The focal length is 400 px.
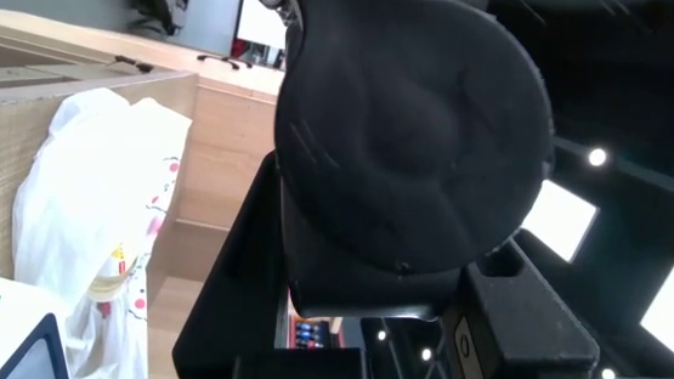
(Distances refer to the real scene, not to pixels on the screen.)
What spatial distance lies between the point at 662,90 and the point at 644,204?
0.948 m

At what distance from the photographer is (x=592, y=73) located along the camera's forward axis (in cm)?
398.6

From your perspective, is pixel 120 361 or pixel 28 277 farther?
pixel 120 361

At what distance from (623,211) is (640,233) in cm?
24.4

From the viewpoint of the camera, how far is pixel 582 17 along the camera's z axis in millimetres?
3982

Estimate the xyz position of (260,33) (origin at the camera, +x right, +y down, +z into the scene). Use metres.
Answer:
(-0.661, -1.346, 3.334)

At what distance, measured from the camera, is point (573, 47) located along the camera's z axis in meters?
4.221

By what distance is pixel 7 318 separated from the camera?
226 mm

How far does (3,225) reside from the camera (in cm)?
27.1

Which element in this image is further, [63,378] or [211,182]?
[211,182]

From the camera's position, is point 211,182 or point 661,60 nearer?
point 211,182

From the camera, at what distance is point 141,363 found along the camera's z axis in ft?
1.440

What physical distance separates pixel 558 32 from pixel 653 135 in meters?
1.650

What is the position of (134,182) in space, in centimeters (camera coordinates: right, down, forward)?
(-15.9, -0.5, 30.2)

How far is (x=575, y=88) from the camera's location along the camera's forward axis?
4184mm

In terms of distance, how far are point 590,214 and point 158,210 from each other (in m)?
3.508

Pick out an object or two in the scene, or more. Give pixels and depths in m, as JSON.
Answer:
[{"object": "packet", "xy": [86, 193], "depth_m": 0.280}]

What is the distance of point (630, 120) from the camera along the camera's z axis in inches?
140.23
